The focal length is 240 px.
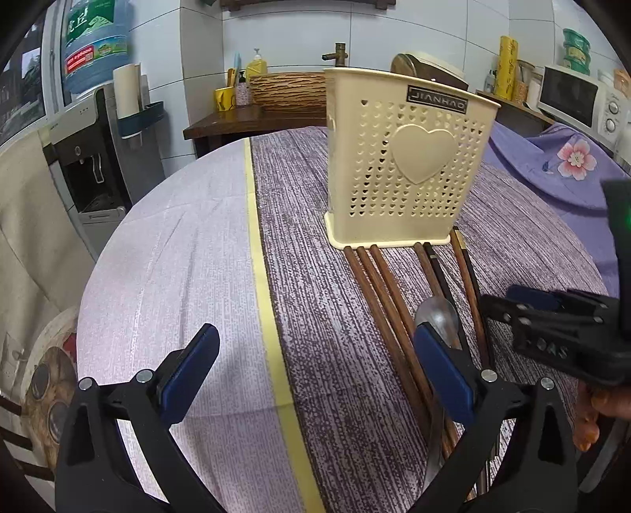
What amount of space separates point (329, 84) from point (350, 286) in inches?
6.16

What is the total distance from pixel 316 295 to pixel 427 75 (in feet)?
3.190

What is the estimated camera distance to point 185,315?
166 millimetres

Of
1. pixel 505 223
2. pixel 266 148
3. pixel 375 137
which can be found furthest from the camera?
pixel 266 148

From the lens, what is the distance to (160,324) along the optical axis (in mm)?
158

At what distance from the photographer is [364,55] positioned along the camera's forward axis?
81.4cm

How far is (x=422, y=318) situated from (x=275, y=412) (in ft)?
0.382

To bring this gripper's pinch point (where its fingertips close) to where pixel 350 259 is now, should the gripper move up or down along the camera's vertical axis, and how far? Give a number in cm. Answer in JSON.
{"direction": "up", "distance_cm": 3.1}

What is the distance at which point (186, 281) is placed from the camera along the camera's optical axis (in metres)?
0.191

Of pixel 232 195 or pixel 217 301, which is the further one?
pixel 232 195

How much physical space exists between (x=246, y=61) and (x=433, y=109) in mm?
1116

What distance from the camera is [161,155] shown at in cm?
76.2

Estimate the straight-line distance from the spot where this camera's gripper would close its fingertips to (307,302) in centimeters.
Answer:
5.2

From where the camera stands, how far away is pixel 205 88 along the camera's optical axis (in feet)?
2.383

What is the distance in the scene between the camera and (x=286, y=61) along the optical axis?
0.843 metres

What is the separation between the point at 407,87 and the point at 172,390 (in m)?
0.199

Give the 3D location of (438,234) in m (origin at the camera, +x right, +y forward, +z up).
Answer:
(0.125, 0.224, 0.020)

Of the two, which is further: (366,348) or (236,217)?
(236,217)

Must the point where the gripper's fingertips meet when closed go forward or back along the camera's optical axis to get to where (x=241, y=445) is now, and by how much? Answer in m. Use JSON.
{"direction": "back", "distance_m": 0.028}

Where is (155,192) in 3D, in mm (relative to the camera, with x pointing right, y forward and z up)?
(-253, 314, 98)

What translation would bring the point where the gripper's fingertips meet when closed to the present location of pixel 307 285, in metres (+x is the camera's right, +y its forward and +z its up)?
(-0.006, 0.061, 0.011)

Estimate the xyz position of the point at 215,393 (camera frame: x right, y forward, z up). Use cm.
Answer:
(-6.3, 12.5, -8.7)

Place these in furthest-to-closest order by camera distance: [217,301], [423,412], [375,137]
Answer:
[217,301], [375,137], [423,412]

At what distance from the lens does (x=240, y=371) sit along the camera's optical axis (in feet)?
0.454

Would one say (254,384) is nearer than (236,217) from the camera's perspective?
Yes

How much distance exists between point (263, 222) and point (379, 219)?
11.9 cm

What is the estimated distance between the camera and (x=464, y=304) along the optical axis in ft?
0.574
